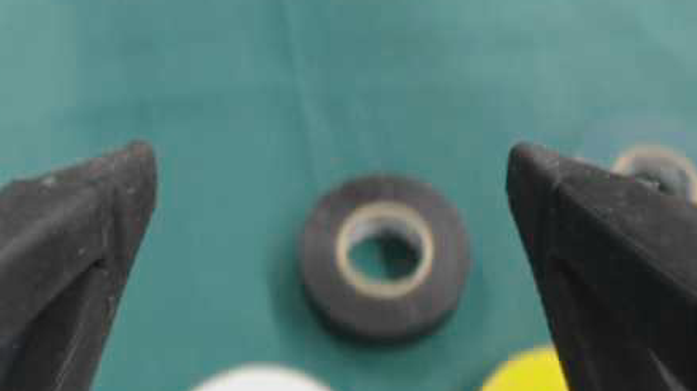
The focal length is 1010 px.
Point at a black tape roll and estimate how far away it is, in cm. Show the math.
Pixel: (370, 207)
Endpoints: (300, 258), (469, 258)
Size in the image = 469 − 300 = 169 px
True size ≈ 6.6 cm
Depth = focal length × true size / size in the image = 1010 × 6.6 / 169 = 39.4 cm
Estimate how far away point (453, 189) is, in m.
0.434
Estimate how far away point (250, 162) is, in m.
0.439
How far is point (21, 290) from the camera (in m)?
0.111
